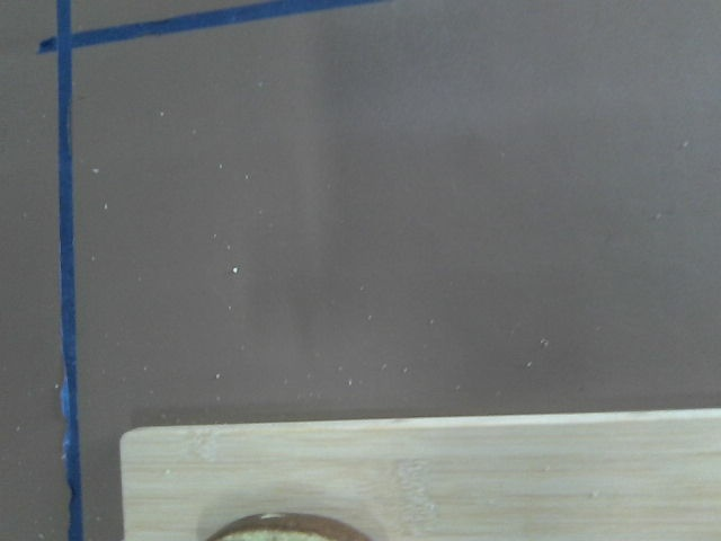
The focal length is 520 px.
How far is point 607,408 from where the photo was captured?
269mm

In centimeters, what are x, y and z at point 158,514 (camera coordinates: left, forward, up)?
(11.3, 28.9, -13.7)

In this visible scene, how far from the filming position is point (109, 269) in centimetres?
31.8

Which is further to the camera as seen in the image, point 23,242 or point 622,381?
point 23,242

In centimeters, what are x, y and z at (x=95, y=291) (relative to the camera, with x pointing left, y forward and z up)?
(16.3, 31.9, -1.4)

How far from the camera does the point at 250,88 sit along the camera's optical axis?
30.7 cm

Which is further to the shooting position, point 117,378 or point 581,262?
point 117,378

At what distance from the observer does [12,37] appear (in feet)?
1.100

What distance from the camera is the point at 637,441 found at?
0.831 feet

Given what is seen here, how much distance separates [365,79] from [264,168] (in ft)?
0.253

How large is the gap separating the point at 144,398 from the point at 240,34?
0.224 m

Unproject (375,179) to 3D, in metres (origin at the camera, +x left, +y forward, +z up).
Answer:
(-0.008, 0.292, 0.050)

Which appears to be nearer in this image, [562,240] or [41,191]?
[562,240]

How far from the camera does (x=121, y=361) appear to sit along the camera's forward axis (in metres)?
0.314

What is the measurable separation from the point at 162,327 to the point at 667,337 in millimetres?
278

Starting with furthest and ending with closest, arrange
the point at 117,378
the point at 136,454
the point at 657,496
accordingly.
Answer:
the point at 117,378 → the point at 136,454 → the point at 657,496

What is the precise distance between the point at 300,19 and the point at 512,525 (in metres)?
0.298

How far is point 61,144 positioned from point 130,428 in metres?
0.181

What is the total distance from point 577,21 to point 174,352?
0.957ft

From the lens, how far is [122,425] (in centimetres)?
31.3

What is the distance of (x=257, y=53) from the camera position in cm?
30.7

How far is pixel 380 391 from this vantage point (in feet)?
0.943

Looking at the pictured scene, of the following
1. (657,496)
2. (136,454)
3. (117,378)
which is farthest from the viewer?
(117,378)
